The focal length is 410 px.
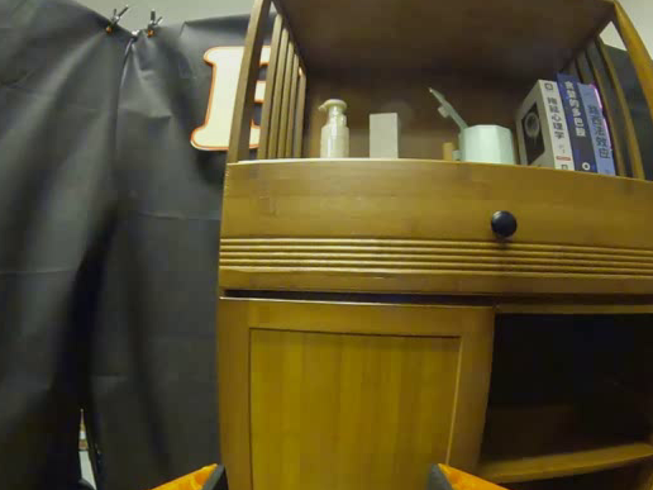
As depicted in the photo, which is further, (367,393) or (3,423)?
(3,423)

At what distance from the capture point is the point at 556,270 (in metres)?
0.34

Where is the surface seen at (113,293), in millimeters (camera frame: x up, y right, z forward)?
(-100, -424, 721)

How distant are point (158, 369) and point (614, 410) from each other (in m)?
0.82

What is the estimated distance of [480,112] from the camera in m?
0.74

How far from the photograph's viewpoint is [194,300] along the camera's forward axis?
30.08 inches

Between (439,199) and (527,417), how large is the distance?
0.43m

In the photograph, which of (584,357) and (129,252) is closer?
(584,357)

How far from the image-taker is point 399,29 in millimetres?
652

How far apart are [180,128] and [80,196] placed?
0.30 metres

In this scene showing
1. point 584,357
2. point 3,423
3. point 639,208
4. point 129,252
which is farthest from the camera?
point 129,252

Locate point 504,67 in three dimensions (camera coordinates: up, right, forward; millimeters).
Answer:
(419, 356, 699)

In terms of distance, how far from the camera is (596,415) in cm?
47.3

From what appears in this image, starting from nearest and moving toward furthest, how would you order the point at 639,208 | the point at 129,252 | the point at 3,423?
the point at 639,208 → the point at 3,423 → the point at 129,252

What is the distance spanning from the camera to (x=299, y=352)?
1.231ft

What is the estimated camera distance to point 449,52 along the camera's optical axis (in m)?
0.69

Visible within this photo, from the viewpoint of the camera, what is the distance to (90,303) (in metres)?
0.69

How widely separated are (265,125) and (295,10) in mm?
299

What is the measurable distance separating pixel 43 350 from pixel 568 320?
905 millimetres

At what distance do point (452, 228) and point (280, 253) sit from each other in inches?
6.42

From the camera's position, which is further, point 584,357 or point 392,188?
point 584,357

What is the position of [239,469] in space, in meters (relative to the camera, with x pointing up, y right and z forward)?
(-0.276, -0.097, 0.374)

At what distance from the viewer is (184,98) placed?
2.830ft
